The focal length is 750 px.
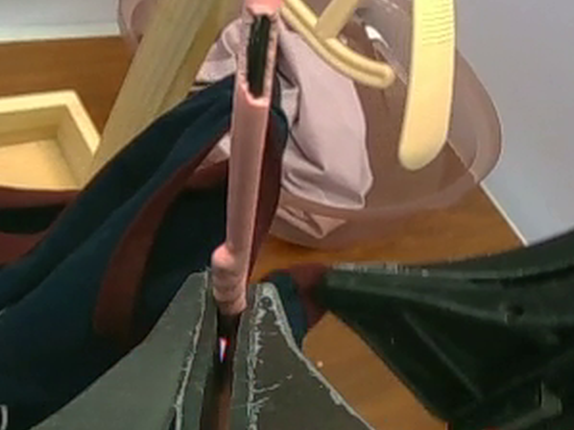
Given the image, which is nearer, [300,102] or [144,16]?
[144,16]

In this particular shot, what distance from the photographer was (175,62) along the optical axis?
1.568 ft

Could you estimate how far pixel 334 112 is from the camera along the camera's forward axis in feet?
2.600

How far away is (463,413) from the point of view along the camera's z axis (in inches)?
12.48

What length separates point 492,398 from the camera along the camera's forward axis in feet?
1.005

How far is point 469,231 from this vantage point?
2.924ft

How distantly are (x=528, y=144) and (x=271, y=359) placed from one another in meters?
0.926

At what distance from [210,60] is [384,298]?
0.530 meters

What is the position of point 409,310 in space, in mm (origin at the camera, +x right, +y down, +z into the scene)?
(49, 38, 303)

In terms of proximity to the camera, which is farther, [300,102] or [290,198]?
[300,102]

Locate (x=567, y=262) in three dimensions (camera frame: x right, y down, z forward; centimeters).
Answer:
(10.8, 1.8, 29.1)

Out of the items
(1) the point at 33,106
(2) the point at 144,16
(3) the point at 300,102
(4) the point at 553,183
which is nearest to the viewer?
(1) the point at 33,106

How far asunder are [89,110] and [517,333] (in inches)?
21.63

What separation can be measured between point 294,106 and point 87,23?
26.1cm

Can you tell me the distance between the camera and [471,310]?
291 millimetres

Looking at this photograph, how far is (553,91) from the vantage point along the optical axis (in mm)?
922

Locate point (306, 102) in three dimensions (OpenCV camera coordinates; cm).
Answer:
(1.9, -11.5, 75.7)

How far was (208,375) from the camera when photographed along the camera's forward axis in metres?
0.097

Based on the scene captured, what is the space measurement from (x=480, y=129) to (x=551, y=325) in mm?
580

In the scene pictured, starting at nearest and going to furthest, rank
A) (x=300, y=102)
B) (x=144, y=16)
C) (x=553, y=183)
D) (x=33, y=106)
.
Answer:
(x=33, y=106)
(x=144, y=16)
(x=300, y=102)
(x=553, y=183)

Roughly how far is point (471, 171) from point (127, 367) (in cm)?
71.7

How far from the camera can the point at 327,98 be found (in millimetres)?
791
